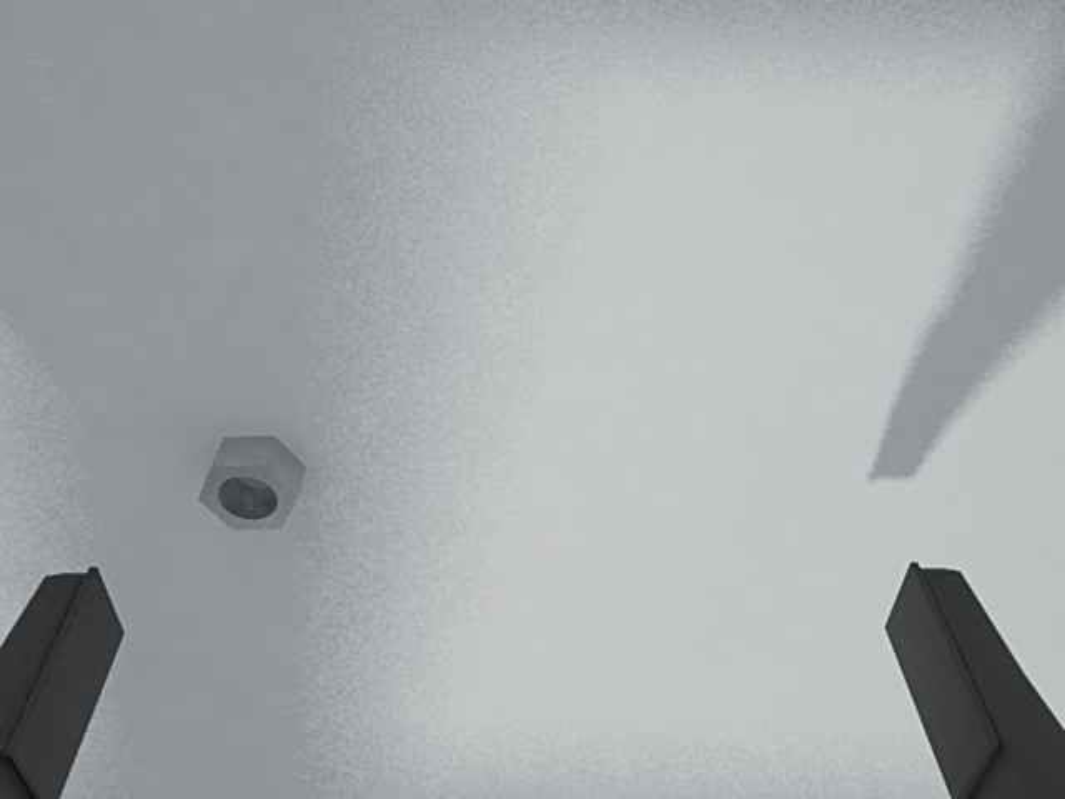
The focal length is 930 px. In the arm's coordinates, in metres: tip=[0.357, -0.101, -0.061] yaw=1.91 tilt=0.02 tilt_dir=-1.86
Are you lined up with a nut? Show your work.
Nut: pixel (247, 498)
Where the gripper would land: (510, 497)
Offset right in the image: about -0.041 m
Offset up in the image: about 0.002 m
Image right, in the arm's axes = (cos(yaw), sin(yaw)) = (cos(1.91), sin(1.91)) = (-0.333, 0.943)
Image up, in the arm's axes = (-sin(yaw), cos(yaw)) = (-0.943, -0.333)
Move = offset right * image right + offset up * image up = -0.041 * (-0.333, 0.943) + 0.002 * (-0.943, -0.333) = (0.012, -0.039) m
New position = tip + move = (0.357, -0.101) + (0.012, -0.039) = (0.369, -0.140) m
Length of the move = sqrt(0.012^2 + (-0.039)^2) = 0.041 m
Lined up (within 0.02 m)? 0.041 >= 0.02, so no
